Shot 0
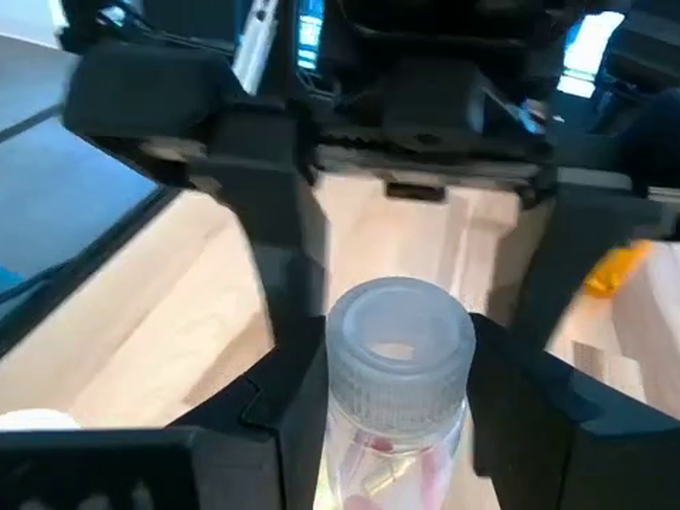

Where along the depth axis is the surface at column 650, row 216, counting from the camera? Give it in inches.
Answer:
About 4.5 inches
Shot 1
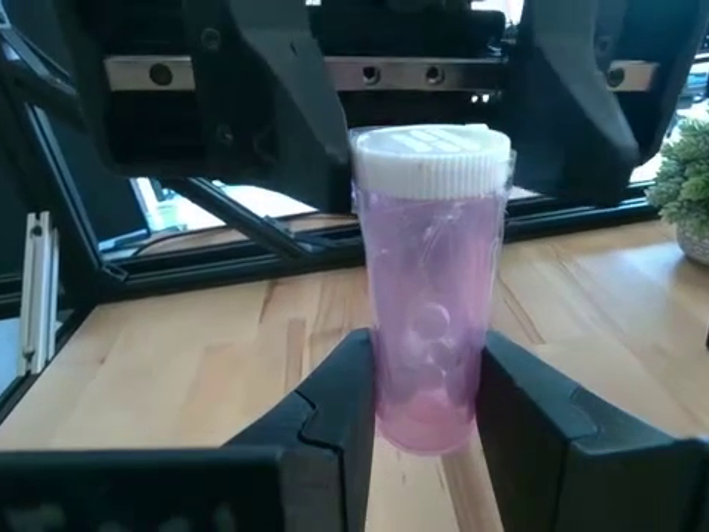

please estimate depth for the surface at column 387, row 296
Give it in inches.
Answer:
About 3.4 inches
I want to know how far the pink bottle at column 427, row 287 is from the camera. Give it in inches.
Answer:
About 3.2 inches
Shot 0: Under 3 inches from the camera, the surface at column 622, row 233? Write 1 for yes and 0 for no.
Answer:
0
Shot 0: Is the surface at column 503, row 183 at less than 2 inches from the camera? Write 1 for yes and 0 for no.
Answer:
0
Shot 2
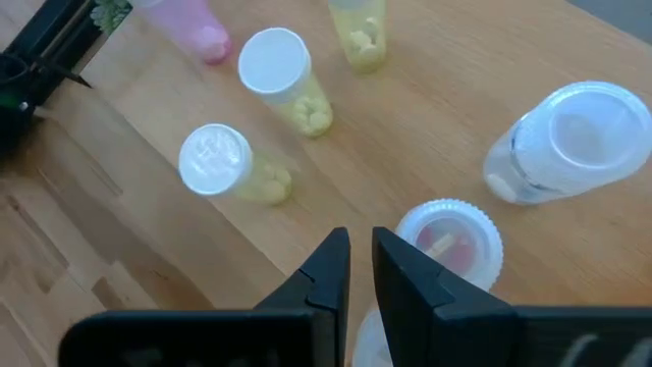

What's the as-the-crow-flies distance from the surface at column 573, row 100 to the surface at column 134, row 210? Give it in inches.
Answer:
About 15.4 inches
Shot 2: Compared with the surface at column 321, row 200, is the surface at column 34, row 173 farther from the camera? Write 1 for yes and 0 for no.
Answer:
1
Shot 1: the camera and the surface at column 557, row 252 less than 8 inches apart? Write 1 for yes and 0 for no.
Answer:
0
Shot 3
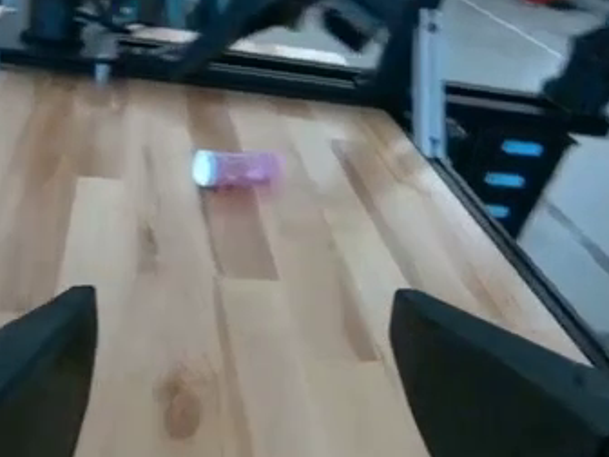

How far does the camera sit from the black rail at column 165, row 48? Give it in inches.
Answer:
About 23.1 inches
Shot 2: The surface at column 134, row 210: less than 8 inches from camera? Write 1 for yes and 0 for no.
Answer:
0
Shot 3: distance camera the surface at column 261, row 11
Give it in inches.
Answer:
About 12.4 inches
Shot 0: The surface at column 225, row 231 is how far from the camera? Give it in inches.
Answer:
About 13.8 inches
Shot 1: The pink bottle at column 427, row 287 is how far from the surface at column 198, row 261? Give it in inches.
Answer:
About 19.8 inches
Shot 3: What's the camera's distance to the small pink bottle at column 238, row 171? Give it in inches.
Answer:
About 17.4 inches
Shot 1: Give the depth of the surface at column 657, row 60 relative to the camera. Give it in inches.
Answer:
About 5.1 inches
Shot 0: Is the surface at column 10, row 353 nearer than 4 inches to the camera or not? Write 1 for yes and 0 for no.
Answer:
0
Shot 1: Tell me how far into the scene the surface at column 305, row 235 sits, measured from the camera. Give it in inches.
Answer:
About 20.3 inches
